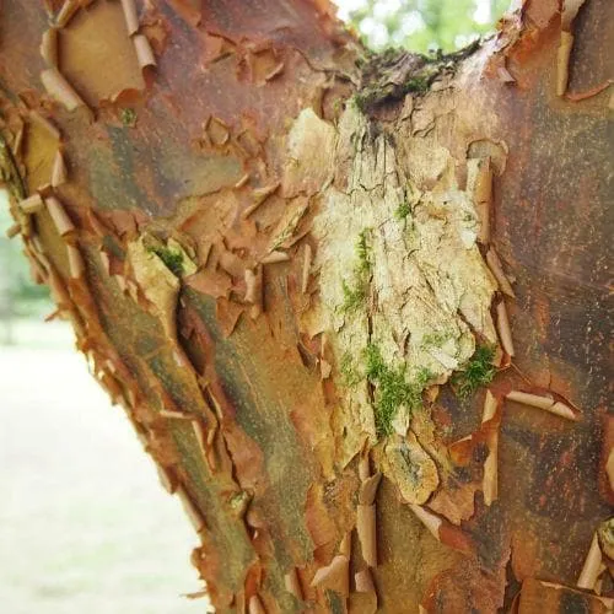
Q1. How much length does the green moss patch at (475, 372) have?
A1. 29 mm.

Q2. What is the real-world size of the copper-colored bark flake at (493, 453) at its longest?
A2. 55 mm.

